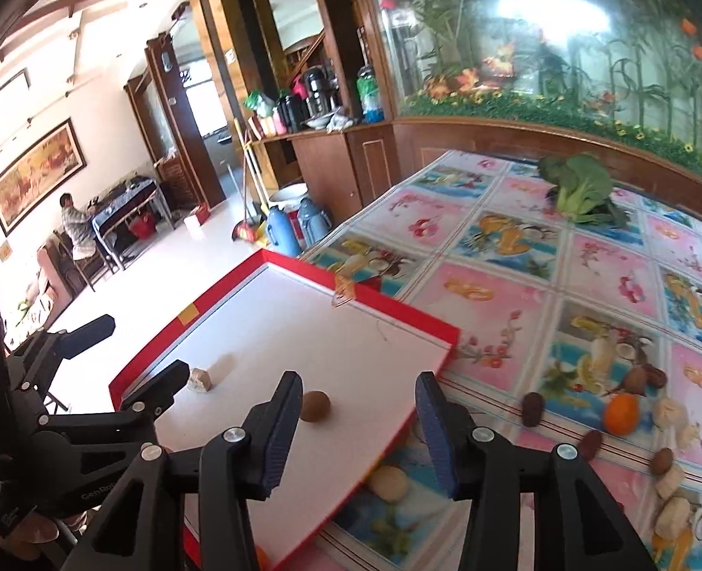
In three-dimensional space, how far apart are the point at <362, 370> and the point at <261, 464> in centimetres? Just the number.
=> 16.6
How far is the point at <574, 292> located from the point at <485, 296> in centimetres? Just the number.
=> 10.1
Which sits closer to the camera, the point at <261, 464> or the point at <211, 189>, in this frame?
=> point at <261, 464>
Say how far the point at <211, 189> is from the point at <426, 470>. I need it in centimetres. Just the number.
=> 365.9
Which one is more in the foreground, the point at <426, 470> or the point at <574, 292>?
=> point at <426, 470>
